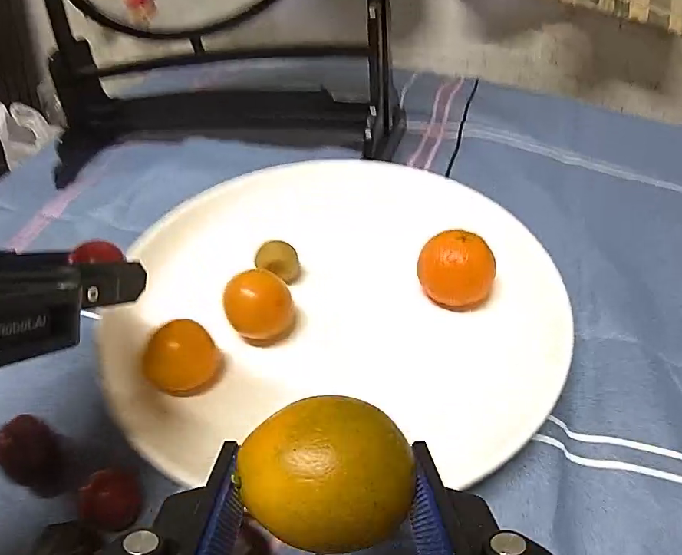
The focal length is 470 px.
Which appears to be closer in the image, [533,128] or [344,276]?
[344,276]

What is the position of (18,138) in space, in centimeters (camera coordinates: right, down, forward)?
(-86.6, -40.8, 103.1)

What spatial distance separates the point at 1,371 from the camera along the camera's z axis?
0.256 meters

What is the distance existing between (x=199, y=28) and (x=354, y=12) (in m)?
0.710

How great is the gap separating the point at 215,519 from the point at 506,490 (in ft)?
0.504

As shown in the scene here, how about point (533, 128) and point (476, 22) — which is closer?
point (533, 128)

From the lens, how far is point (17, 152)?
104.1 cm

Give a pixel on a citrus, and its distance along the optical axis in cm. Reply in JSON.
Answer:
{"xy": [326, 474], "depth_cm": 8.9}

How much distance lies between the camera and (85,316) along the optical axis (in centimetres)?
29.1

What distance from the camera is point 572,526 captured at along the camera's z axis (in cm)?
16.9

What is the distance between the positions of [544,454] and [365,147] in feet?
0.850

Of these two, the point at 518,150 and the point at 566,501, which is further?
the point at 518,150

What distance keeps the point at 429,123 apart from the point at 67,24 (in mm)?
409

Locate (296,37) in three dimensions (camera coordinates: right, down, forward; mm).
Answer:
(-101, -575, 1025)

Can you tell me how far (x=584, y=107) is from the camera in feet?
1.655

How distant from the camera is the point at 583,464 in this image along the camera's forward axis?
0.629 feet

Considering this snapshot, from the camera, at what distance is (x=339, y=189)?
33.9 cm

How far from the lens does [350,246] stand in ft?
1.027
